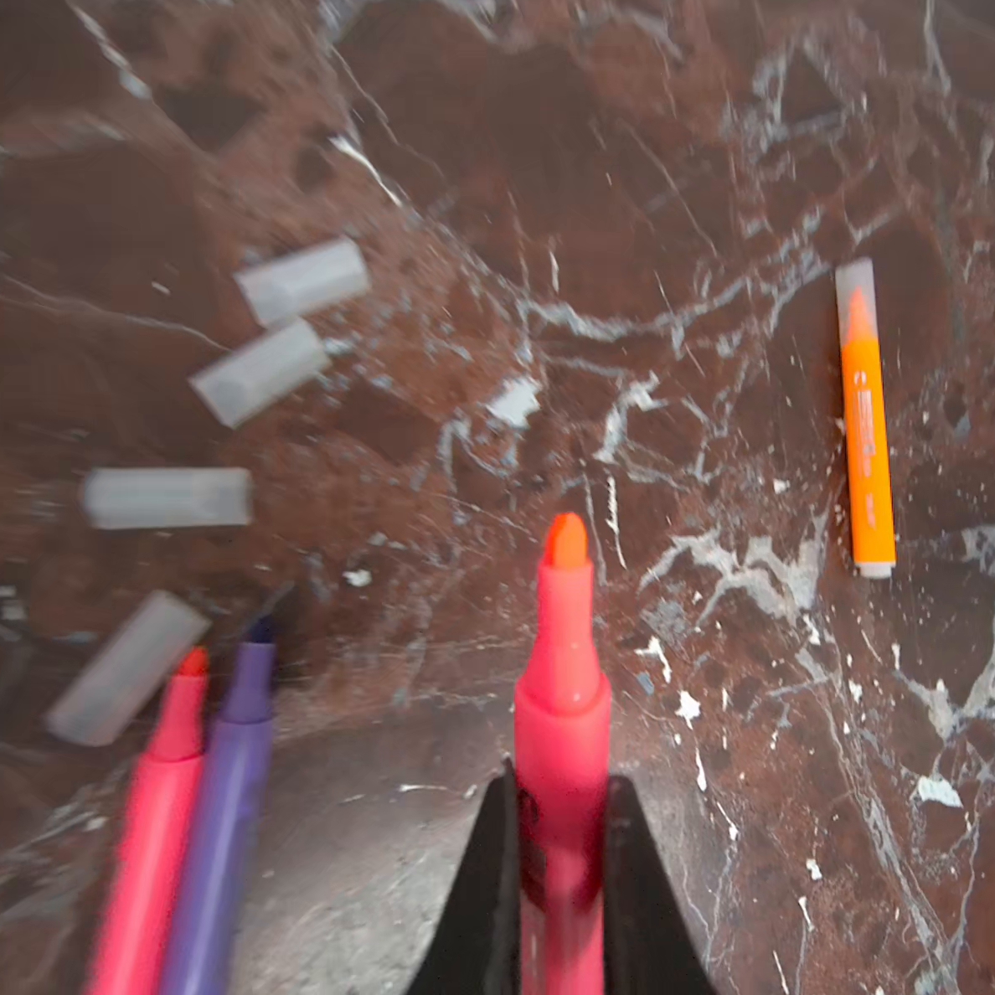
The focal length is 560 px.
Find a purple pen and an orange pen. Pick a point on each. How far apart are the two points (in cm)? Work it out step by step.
Purple pen: at (240, 734), depth ≈ 15.2 cm
Orange pen: at (854, 277), depth ≈ 26.1 cm
Difference in the image plane ≈ 27.0 cm
Depth difference = 26.1 − 15.2 = 10.9 cm
Distance = √(difference in the image plane² + depth difference²) = √(27.0² + 10.9²) = 29.1 cm
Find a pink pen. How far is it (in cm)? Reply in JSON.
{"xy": [128, 958], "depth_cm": 13.7}
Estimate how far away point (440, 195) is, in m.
0.206
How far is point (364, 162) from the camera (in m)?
0.198
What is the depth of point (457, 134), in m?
0.212
